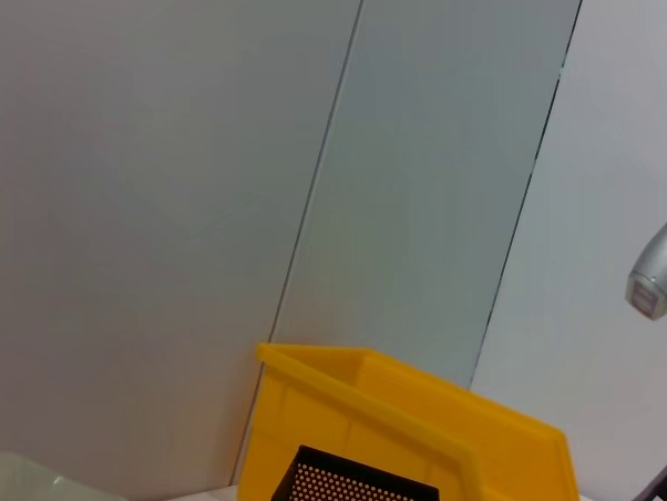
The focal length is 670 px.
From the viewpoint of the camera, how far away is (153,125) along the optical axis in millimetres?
400

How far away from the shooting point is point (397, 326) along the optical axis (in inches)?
26.19

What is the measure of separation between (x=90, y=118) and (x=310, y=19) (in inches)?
7.24

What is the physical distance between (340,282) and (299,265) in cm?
5.9

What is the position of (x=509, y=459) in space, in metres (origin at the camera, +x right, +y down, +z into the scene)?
(0.128, 0.152, 0.498)

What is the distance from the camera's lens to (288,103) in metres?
0.479

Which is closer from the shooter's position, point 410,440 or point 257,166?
point 410,440

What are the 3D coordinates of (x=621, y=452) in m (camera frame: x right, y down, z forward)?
(0.309, 0.218, 0.739)

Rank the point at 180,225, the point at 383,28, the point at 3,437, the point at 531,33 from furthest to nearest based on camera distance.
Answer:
the point at 531,33
the point at 383,28
the point at 180,225
the point at 3,437

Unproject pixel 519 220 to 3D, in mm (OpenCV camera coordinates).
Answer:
(223, -37, 818)

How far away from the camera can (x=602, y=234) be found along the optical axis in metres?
0.769

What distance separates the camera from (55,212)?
1.196 feet

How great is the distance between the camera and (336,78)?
1.676ft

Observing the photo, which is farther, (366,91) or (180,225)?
(366,91)

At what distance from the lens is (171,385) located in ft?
1.496

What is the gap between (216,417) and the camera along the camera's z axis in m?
0.499

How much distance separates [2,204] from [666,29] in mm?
708

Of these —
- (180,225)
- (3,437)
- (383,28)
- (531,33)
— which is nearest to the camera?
(3,437)

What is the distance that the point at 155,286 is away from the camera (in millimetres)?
426

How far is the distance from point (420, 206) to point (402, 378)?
0.171 m

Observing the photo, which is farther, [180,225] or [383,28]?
[383,28]

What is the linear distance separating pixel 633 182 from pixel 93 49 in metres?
0.606

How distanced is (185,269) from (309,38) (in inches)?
7.35
